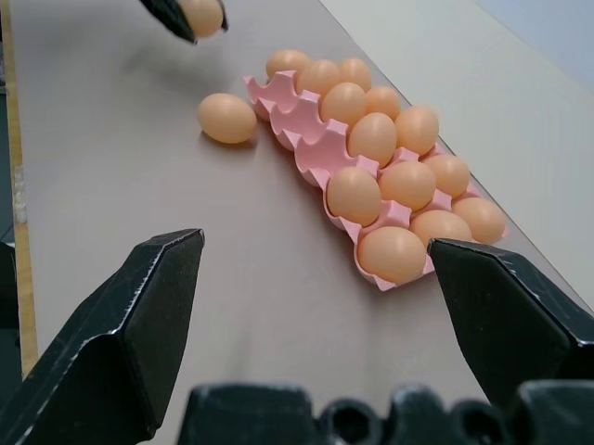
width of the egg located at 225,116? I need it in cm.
4.7 cm
